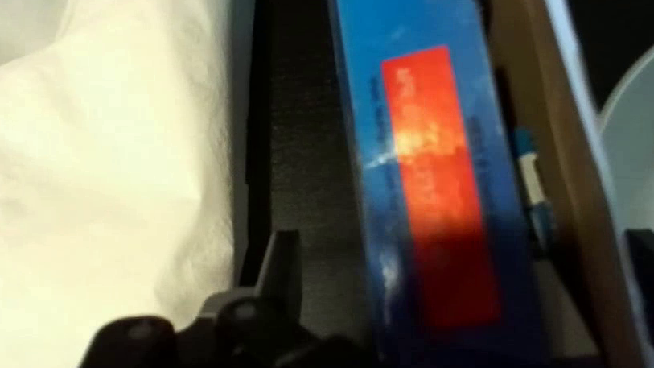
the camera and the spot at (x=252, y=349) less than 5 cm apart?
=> No.
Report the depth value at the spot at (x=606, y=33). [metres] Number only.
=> 0.265
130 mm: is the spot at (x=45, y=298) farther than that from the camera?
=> Yes.
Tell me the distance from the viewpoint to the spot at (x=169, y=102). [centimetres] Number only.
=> 22.6
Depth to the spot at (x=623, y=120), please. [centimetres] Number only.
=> 20.6
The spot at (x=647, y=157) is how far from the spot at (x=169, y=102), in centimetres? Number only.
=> 18.3
